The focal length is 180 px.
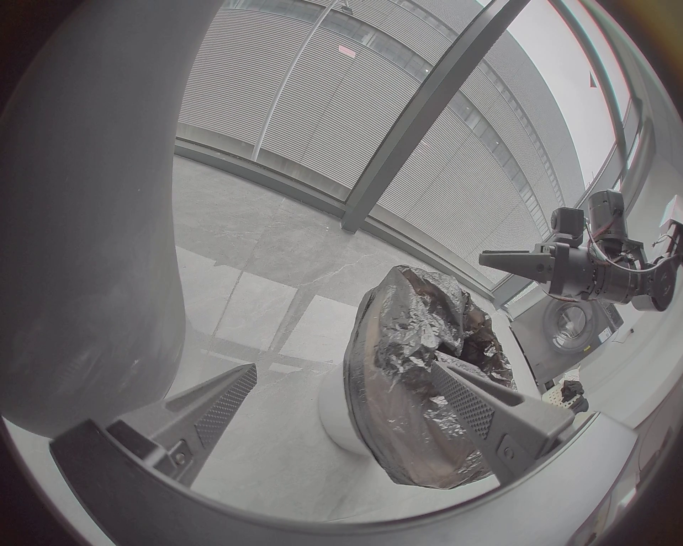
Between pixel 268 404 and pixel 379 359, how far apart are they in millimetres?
246

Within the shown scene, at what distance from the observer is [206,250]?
0.373 metres

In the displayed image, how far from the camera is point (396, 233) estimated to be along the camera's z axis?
3.102 ft

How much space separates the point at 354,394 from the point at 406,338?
0.197 feet

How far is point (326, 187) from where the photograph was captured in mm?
806

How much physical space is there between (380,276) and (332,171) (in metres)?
0.501

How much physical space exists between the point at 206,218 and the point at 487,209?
1271 millimetres

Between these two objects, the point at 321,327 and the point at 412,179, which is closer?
the point at 321,327

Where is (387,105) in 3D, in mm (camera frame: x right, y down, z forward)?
(173, -645, 546)

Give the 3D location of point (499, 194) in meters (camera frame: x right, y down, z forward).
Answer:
(0.844, -0.427, 0.763)

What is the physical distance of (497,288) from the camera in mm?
1313

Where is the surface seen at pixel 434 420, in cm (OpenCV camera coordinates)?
(6.2, 9.9, 9.6)

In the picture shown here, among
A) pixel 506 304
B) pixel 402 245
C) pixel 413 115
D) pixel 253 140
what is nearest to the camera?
pixel 413 115

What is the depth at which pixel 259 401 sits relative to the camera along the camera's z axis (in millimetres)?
246

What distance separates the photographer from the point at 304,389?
297 mm

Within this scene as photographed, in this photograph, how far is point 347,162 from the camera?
28.52 inches

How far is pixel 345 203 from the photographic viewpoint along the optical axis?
843 millimetres

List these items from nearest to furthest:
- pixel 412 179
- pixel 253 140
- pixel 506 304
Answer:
pixel 253 140, pixel 412 179, pixel 506 304

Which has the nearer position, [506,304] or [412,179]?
[412,179]

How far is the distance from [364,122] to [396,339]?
79.9 cm

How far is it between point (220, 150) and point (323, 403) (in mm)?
984

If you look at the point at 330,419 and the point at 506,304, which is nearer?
the point at 330,419

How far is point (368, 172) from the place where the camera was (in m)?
0.700
